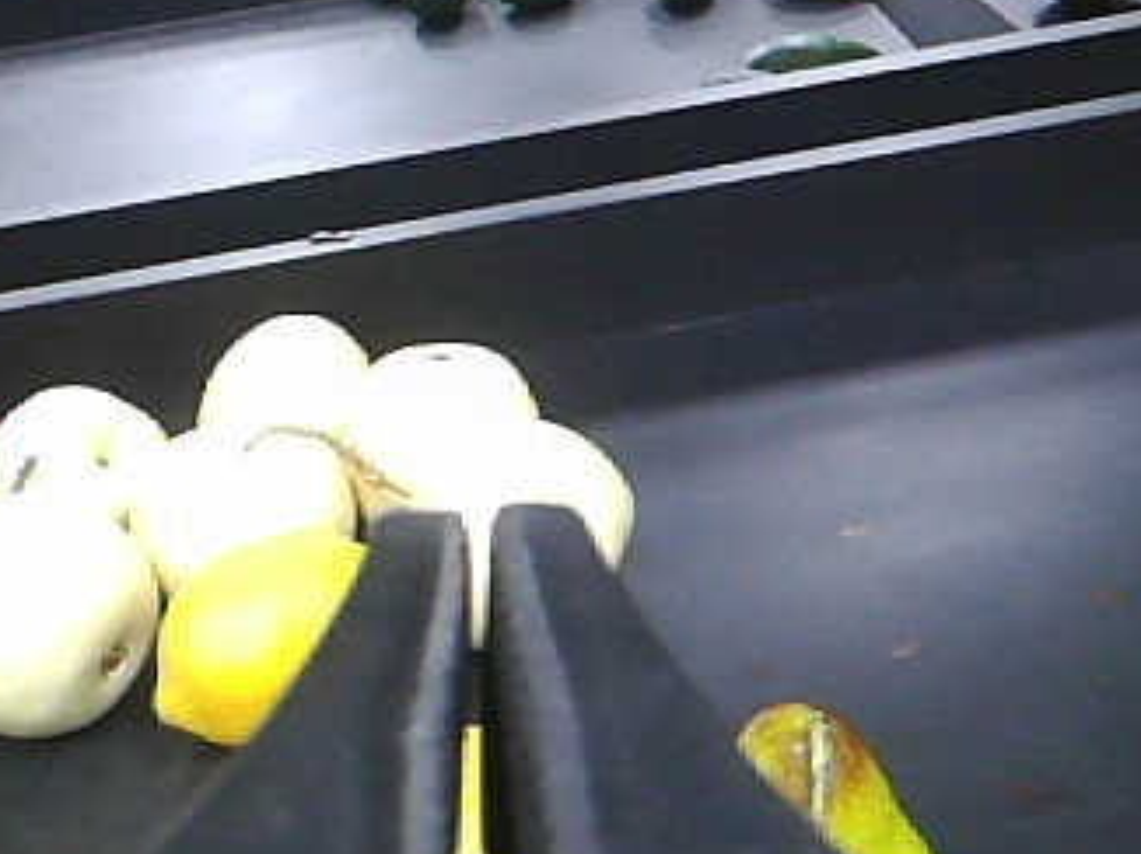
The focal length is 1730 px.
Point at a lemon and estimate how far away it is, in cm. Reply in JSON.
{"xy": [243, 624], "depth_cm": 57.4}
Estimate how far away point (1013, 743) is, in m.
0.540
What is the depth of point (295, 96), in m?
1.320
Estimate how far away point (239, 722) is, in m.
0.573
